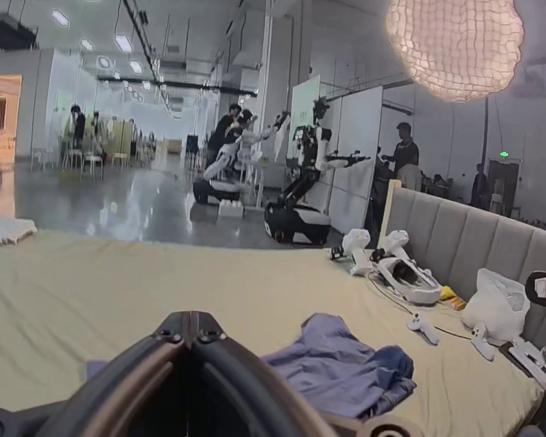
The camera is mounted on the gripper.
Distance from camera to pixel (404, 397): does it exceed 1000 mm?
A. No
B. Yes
A.
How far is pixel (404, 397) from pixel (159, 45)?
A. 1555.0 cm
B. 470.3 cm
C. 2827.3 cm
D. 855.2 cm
D.
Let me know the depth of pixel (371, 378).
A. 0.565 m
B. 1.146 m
A.
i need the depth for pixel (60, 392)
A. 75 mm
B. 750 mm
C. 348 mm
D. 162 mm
C.
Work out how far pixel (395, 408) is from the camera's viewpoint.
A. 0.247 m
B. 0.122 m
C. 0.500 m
C.
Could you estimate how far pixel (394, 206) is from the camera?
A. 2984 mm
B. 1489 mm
B.
